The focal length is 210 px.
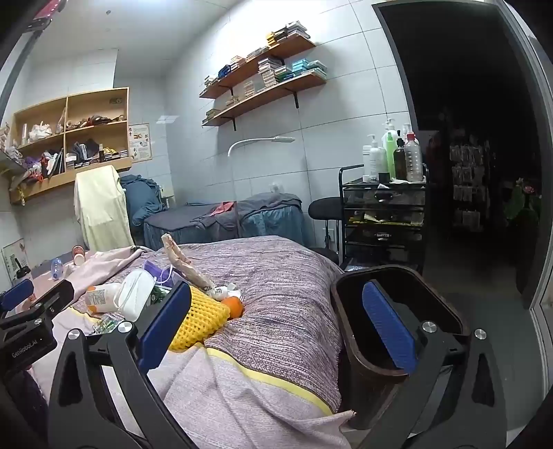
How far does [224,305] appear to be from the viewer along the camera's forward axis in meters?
0.256

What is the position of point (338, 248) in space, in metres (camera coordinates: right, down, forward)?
(0.360, 0.147, 1.224)

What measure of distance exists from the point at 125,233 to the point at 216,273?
1433 mm

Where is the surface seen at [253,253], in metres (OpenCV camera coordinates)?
(-0.059, 0.073, 0.508)

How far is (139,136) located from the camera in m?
2.449

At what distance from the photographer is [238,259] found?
0.506m

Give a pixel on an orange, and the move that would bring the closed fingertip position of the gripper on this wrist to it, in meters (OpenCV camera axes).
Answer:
(235, 306), offset (-0.072, 0.103, 0.206)

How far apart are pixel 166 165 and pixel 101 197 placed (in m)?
1.738

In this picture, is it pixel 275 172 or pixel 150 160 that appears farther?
pixel 150 160

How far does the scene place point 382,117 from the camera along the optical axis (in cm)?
100.3

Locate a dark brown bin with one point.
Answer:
[354, 322]

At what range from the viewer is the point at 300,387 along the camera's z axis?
0.545ft

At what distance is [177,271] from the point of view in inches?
14.30

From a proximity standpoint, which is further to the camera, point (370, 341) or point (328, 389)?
point (370, 341)

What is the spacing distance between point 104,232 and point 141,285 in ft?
4.973

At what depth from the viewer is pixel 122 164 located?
1603mm

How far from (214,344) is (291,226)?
42.80 inches

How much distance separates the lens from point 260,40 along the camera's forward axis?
52.12 inches

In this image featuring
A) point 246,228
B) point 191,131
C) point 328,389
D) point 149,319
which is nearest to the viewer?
point 149,319
